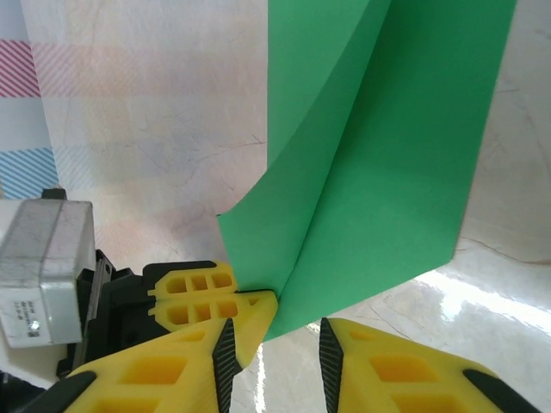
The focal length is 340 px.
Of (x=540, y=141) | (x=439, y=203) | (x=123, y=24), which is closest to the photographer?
(x=540, y=141)

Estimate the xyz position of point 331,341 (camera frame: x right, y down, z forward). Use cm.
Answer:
(1.4, 3.0, 7.6)

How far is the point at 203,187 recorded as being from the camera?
22.7cm

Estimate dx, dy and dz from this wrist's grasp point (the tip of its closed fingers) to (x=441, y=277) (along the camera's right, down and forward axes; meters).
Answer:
(0.059, -0.010, 0.027)

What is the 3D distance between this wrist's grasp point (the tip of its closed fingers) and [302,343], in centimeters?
10.3

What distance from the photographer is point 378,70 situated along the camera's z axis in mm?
119

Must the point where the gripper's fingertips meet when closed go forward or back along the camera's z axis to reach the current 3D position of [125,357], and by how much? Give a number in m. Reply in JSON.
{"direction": "back", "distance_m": 0.025}

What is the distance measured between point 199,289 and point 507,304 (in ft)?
0.454

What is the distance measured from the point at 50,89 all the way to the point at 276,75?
47.0 centimetres

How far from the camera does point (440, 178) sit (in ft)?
0.368

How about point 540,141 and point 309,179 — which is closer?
point 540,141

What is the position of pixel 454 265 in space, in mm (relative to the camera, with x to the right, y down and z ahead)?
(63, 20, 116)

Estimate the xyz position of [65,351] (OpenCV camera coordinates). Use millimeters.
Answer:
(-93, 65, 151)

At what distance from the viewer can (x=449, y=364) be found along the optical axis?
6.3 cm

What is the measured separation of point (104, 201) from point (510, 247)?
0.411 m

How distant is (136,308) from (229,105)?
0.382ft

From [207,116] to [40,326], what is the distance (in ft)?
0.448

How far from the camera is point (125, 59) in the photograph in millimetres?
274

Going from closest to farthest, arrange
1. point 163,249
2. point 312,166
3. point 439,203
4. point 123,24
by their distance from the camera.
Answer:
point 439,203, point 312,166, point 123,24, point 163,249

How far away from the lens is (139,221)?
331 mm

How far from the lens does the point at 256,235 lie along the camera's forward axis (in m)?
0.150

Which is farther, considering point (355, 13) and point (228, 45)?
point (228, 45)

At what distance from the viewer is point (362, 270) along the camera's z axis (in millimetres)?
144

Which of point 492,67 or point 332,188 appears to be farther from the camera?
point 332,188

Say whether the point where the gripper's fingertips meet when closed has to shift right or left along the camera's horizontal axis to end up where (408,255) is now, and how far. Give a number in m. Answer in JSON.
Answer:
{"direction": "right", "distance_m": 0.050}

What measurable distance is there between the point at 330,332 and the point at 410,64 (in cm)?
8.9

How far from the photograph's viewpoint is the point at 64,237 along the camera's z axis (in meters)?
0.119
